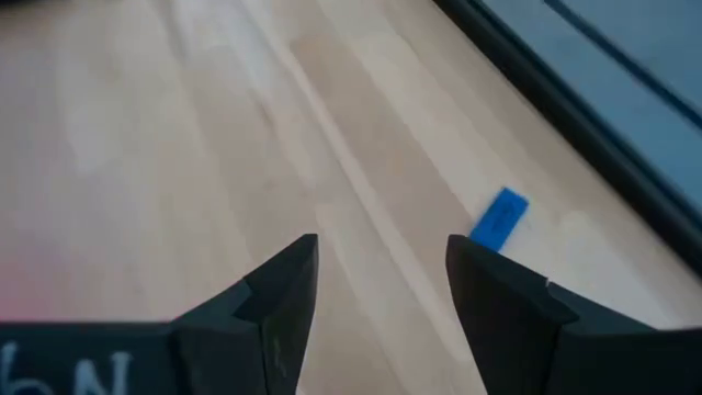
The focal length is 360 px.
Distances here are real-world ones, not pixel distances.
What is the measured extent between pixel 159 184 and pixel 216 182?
0.136ft

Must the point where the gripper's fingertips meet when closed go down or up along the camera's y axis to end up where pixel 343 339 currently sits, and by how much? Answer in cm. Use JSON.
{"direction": "down", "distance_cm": 6.5}

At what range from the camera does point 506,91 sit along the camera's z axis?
0.29 m

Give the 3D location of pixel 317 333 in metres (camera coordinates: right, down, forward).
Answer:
(-0.018, 0.080, 0.210)

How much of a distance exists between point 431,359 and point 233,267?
13.4 centimetres

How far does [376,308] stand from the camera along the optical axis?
0.708ft

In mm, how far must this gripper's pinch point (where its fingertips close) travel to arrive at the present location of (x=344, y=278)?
120

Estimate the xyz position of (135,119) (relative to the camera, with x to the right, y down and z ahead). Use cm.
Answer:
(-17.1, -6.3, 28.4)

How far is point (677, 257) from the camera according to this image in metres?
0.23

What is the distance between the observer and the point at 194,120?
0.928ft

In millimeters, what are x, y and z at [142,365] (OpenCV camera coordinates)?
(-20, 17, 35)

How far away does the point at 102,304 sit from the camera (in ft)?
0.72

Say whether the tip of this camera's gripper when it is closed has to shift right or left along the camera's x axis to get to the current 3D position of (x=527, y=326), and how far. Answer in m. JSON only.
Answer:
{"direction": "right", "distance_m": 0.023}

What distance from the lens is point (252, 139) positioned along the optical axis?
27.3cm

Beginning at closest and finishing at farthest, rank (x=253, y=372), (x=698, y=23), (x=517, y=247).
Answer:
1. (x=253, y=372)
2. (x=517, y=247)
3. (x=698, y=23)

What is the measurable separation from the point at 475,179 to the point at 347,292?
12.3cm

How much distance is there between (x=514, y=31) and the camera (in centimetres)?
31.1

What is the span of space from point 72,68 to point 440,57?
324 millimetres

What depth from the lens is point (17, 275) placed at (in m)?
0.23

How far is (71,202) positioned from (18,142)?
8.0 centimetres

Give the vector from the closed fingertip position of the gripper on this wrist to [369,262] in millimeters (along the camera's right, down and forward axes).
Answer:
(3, 24, 120)

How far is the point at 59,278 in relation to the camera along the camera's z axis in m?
0.23

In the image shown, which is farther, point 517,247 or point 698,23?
point 698,23

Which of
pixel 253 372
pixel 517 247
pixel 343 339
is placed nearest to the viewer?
pixel 253 372

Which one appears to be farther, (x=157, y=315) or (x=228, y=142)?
(x=228, y=142)

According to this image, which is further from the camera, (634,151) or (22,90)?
(22,90)

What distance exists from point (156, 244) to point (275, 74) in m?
0.17
